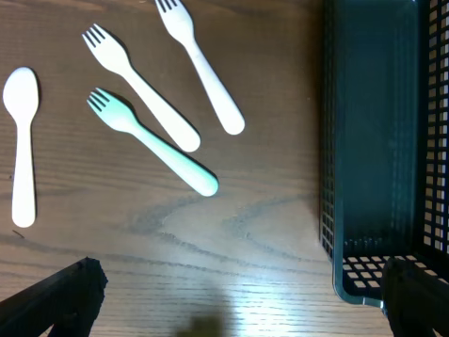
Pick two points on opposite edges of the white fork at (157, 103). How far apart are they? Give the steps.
Physical size ≈ 15.9 cm
Edges: (87, 30), (198, 146)
Size in the image = √((198 - 87)² + (146 - 30)²) = 161 px
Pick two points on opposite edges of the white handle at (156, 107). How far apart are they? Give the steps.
Physical size ≈ 10.5 cm
Edges: (123, 74), (197, 148)
Size in the image = √((197 - 123)² + (148 - 74)²) = 105 px
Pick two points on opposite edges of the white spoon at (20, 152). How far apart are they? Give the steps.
Physical size ≈ 16.0 cm
Edges: (20, 68), (20, 226)
Size in the image = 226 - 68 = 158 px
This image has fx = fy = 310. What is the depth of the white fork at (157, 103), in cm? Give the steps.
Distance = focal length × physical size / size in the image = 310 × 15.9 / 161 = 30.6 cm
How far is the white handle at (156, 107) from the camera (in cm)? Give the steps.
Distance = focal length × physical size / size in the image = 310 × 10.5 / 105 = 31.0 cm
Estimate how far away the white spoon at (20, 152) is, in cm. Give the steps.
Distance = focal length × physical size / size in the image = 310 × 16.0 / 158 = 31.4 cm
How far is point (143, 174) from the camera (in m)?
0.314
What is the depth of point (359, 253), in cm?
32.3
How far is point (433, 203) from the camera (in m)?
0.294
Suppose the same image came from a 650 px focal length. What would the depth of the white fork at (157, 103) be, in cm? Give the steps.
Distance = focal length × physical size / size in the image = 650 × 15.9 / 161 = 64.2 cm
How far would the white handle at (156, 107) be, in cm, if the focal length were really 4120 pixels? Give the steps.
Distance = focal length × physical size / size in the image = 4120 × 10.5 / 105 = 412.0 cm
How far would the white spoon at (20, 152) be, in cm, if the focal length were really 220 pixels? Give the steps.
Distance = focal length × physical size / size in the image = 220 × 16.0 / 158 = 22.3 cm
